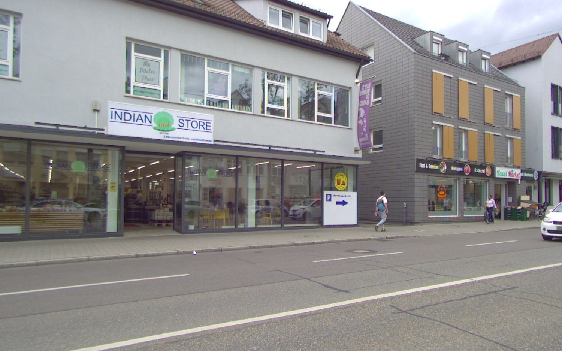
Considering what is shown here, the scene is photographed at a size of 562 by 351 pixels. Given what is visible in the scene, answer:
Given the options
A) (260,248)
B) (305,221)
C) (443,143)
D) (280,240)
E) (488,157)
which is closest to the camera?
(260,248)

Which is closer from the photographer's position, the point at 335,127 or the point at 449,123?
the point at 335,127

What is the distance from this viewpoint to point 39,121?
10.4 meters

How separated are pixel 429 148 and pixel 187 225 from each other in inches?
558

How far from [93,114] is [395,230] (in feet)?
39.9

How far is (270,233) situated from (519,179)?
21.3m

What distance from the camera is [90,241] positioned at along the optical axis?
416 inches

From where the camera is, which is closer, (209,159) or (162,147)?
(162,147)

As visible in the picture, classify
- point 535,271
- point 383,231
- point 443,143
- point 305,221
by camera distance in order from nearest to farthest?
point 535,271
point 383,231
point 305,221
point 443,143

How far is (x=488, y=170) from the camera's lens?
2391cm

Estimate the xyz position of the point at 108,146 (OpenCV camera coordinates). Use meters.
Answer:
(-5.95, -0.96, 12.54)

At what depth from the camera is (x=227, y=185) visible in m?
23.4

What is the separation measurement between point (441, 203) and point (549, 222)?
9.47 meters

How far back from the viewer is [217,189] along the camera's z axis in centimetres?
2490

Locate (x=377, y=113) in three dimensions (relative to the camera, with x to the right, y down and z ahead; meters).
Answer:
(5.73, -3.54, 22.39)

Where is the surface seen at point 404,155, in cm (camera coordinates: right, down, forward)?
(675, -103, 2063)

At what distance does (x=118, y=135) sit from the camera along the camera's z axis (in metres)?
11.2

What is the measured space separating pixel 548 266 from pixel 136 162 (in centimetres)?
1859

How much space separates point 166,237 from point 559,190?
3245 cm

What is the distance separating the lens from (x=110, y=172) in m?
12.5

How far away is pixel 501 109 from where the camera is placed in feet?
83.5

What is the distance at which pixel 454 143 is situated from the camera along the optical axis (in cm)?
2227

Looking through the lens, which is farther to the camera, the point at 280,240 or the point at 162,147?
the point at 162,147
